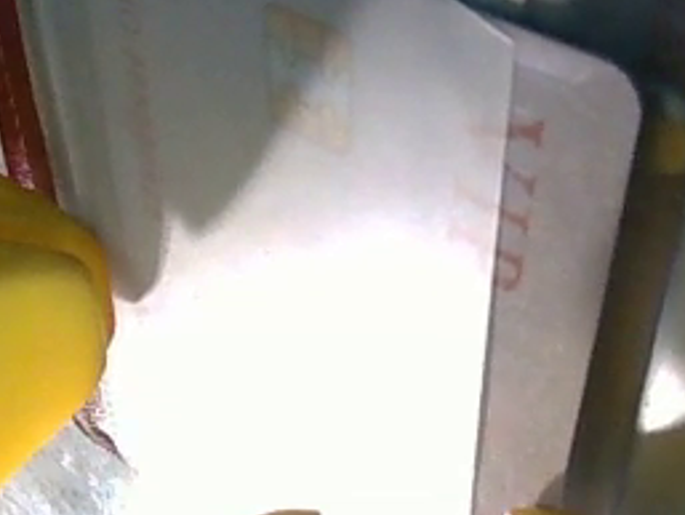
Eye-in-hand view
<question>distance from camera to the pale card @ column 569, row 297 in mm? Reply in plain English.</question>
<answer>It's about 75 mm away.</answer>
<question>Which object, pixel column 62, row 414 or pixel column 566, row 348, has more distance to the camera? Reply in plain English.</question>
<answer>Farther: pixel column 62, row 414</answer>
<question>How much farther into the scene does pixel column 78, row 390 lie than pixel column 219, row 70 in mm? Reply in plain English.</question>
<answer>It's 23 mm deeper.</answer>
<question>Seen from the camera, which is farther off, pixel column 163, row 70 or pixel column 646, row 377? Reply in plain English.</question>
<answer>Pixel column 163, row 70.</answer>
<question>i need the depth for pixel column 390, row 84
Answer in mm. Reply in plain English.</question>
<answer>I'd say 76 mm.</answer>
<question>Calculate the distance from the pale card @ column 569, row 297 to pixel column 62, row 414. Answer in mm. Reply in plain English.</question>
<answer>60 mm</answer>
